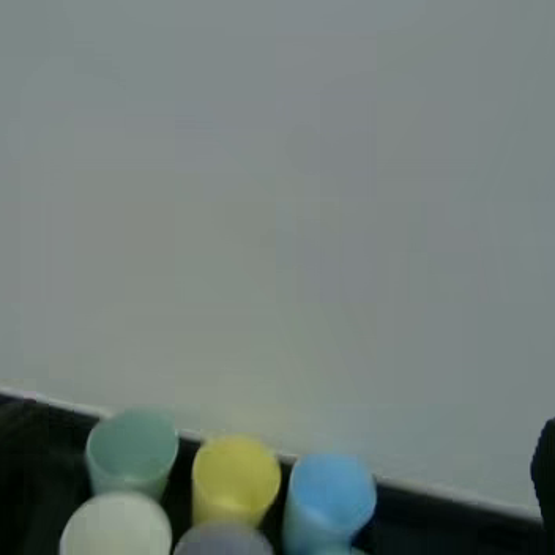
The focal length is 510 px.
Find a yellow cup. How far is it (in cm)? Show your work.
Location: (235, 467)
Opposite edges: (193, 480), (279, 480)
Apparent size = 279 - 193 = 86 px
Actual size ≈ 7.8 cm
Distance from the camera = focal length * actual size / apparent size = 510 * 7.8 / 86 = 46.3 cm
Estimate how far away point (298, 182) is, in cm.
38.9
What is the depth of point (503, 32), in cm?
33.4
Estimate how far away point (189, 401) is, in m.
0.49
